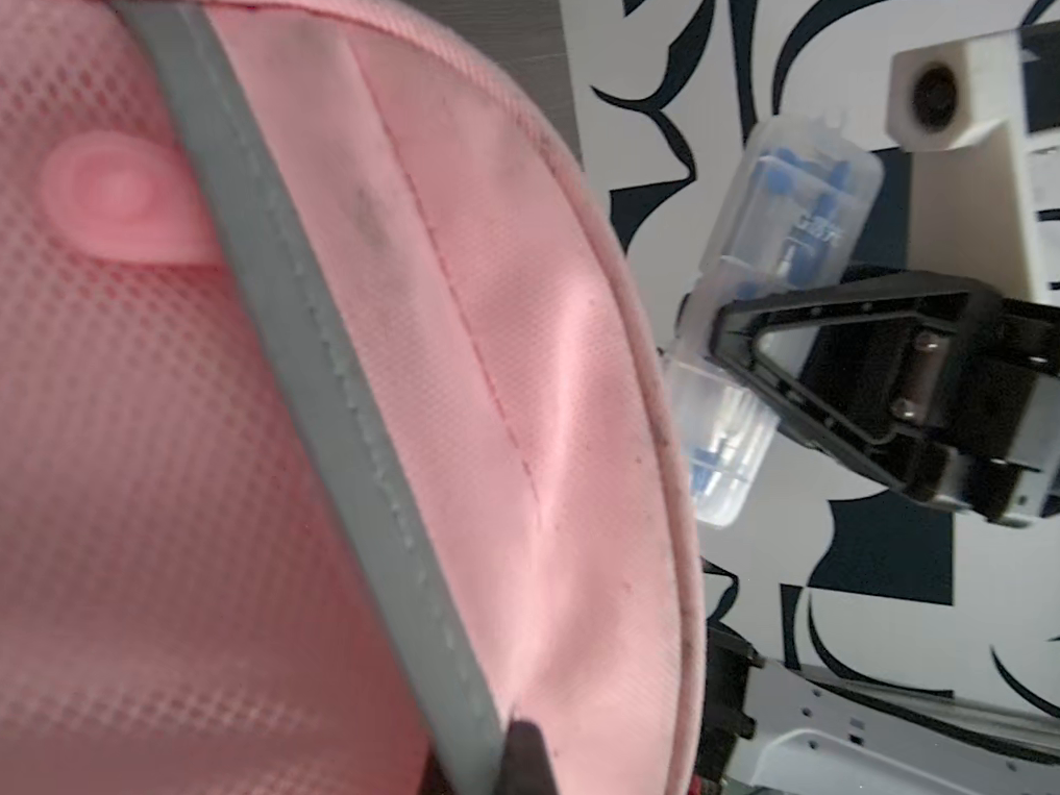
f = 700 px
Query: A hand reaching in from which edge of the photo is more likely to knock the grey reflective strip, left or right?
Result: left
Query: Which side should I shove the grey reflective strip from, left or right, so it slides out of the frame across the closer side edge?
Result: right
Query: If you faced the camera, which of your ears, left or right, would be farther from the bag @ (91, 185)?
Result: left
